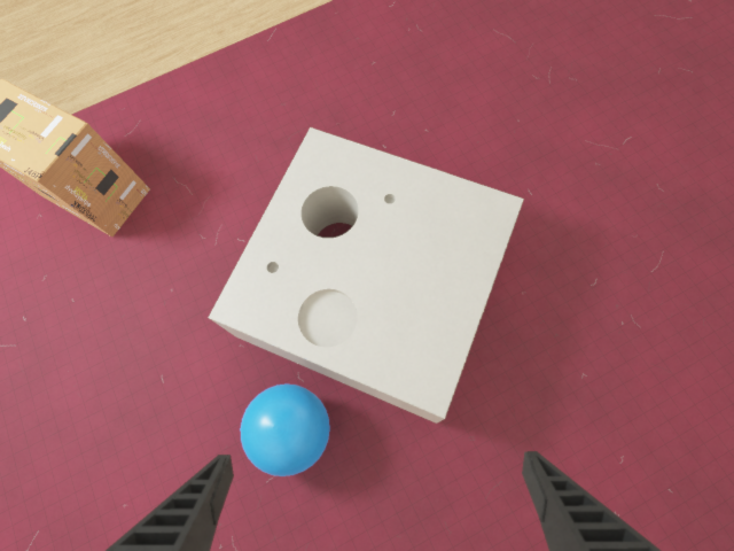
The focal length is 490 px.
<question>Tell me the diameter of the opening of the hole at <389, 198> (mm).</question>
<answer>8</answer>
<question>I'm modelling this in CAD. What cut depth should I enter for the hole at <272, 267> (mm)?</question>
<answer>5</answer>
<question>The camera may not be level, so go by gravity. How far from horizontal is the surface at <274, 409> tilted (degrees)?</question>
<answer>23</answer>
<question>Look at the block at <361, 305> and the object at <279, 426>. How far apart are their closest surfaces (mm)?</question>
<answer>15</answer>
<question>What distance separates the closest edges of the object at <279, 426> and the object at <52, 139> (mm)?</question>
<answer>190</answer>
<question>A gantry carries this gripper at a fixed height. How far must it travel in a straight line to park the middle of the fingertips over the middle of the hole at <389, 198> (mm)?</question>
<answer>165</answer>
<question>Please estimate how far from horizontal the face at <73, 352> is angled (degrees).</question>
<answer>0</answer>
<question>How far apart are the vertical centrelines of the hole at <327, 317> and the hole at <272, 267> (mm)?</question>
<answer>51</answer>
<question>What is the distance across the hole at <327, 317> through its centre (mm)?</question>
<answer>38</answer>
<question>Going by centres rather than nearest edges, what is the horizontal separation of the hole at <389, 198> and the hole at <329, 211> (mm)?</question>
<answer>42</answer>
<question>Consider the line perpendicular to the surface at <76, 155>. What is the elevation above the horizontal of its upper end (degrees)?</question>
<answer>0</answer>
